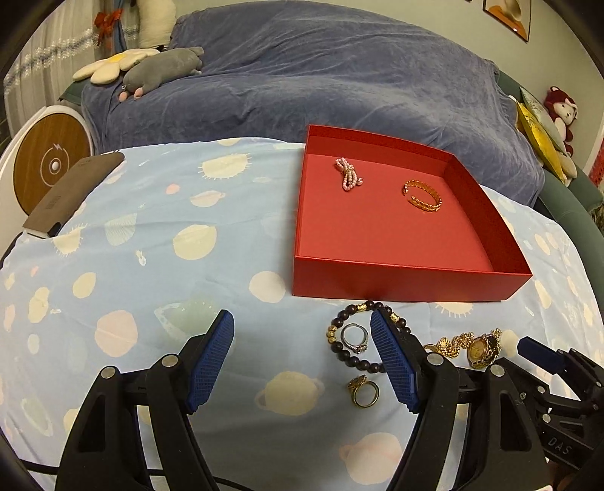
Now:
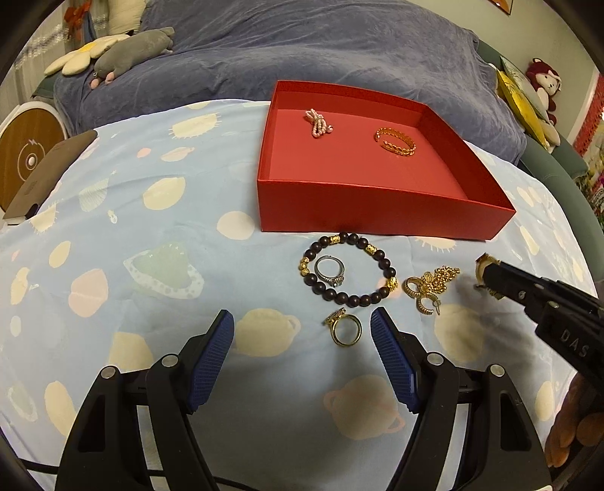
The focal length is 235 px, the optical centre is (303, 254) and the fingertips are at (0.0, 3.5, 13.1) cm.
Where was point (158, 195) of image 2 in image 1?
[189, 243]
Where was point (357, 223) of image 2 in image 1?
[383, 291]
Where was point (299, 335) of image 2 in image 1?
[322, 396]
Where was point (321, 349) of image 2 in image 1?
[341, 409]
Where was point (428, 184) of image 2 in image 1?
[452, 248]
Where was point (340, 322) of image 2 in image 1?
[360, 388]
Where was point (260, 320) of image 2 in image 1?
[288, 382]
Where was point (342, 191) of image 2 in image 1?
[371, 267]
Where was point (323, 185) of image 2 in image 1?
[355, 263]
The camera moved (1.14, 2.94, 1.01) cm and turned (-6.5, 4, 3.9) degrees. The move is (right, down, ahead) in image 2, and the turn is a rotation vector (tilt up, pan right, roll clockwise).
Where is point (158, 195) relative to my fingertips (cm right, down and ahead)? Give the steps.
Match in image 1: (189, 243)
Lens distortion: too large to triangulate
Depth by eye ≈ 18.4 cm
Right of the camera ≈ -13.5 cm
Down from the camera ≈ -5.5 cm
Offset = (right, down, depth) - fingertips = (-13.5, -5.5, 18.4) - (0.0, 3.5, 13.1) = (-13.5, -9.0, 5.3) cm
Between the fingers? no
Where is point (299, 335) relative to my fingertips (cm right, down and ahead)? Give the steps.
Match in image 1: (322, 396)
Lens distortion: too large to triangulate
Depth by eye ≈ 13.5 cm
Right of the camera ≈ -0.2 cm
Down from the camera ≈ 4.9 cm
Offset = (right, down, depth) - fingertips = (-0.2, 4.9, 13.5) - (0.0, 3.5, 13.1) = (-0.2, 1.4, 0.4) cm
Between the fingers? maybe
